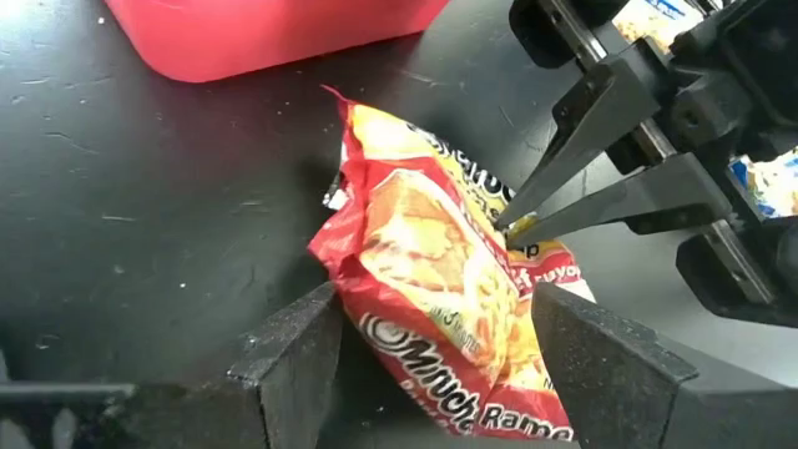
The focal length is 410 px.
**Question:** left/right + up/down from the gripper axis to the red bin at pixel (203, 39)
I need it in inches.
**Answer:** Left 3.3 in; up 2.8 in

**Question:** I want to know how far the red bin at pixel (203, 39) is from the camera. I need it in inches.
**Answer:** 5.9 in

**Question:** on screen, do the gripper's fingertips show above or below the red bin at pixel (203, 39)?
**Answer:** Below

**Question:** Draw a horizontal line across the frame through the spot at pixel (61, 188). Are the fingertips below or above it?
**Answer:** Below

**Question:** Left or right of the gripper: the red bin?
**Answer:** Left

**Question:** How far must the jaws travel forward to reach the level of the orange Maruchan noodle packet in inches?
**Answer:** 0.2 in

